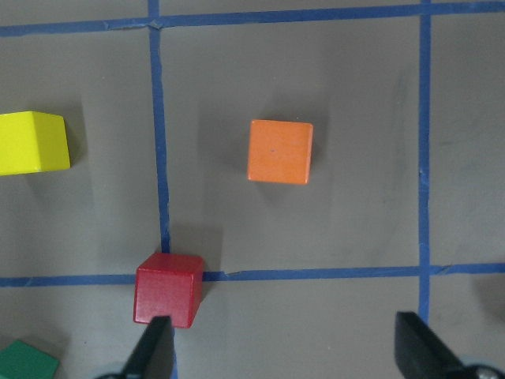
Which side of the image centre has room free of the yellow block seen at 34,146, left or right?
right
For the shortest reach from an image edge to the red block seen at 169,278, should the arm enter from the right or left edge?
left
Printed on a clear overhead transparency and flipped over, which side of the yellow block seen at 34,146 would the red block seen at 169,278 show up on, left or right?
left
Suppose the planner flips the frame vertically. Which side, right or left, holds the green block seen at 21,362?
left
